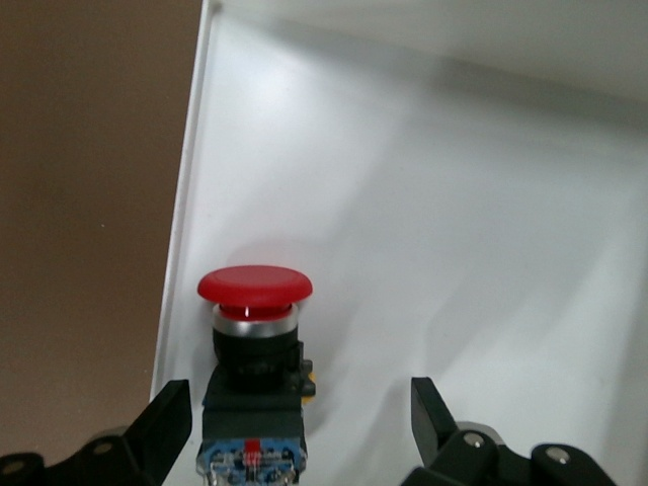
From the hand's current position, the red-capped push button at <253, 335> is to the left.
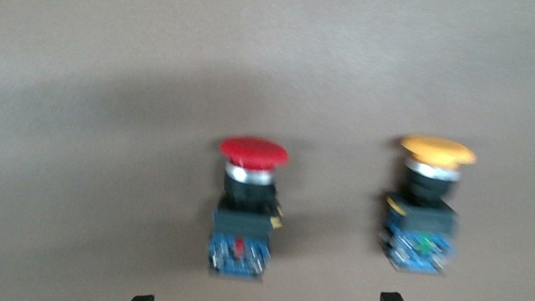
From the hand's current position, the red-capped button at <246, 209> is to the left.
